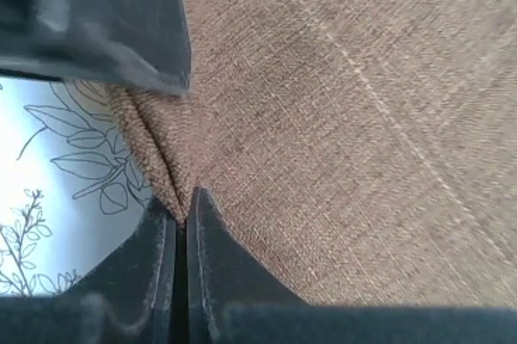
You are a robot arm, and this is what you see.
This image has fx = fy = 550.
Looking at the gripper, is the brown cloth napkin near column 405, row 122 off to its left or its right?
I'd say right.

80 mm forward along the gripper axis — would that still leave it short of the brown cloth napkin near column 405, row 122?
no

